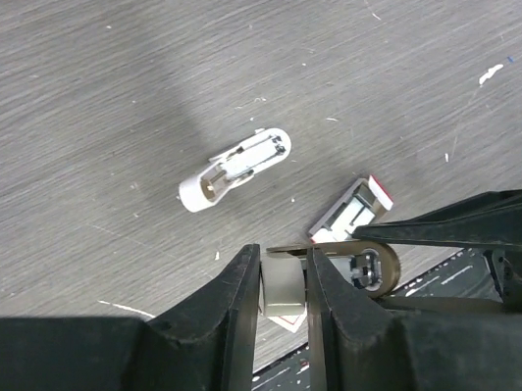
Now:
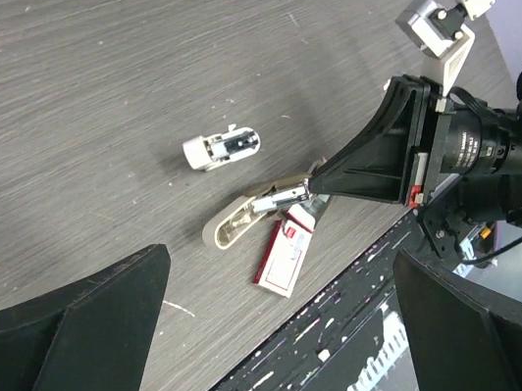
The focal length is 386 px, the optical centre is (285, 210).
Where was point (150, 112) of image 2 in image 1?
[161, 113]
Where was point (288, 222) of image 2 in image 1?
hidden
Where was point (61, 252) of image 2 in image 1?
[57, 262]
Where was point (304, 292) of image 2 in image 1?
hidden
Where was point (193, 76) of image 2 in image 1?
[218, 68]
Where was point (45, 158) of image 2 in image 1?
[43, 164]
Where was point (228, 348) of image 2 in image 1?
hidden
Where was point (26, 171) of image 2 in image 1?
[23, 177]
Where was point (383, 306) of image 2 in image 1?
hidden
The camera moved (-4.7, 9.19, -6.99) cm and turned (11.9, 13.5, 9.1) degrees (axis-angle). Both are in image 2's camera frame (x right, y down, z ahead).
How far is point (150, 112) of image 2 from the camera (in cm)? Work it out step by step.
Match in image 1: (161, 113)
Lens distortion: small
With the camera's turn undone = (161, 113) rotated by (-11.9, -13.5, -9.1) degrees = (46, 219)
Shift in y = 219 − 112 = 107 px
Pixels from centre = 219 − 210 = 9 px
Depth = (focal length × move down − pixels from centre × move ahead) ÷ shift = (386 × 9.19 − 9 × (-6.99)) ÷ 107 = (3547.34 − (-62.91)) ÷ 107 = 3610.25 ÷ 107 = 33.7 cm
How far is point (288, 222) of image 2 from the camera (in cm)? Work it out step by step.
Match in image 1: hidden, so can't triangulate
Depth ≈ 37.2 cm
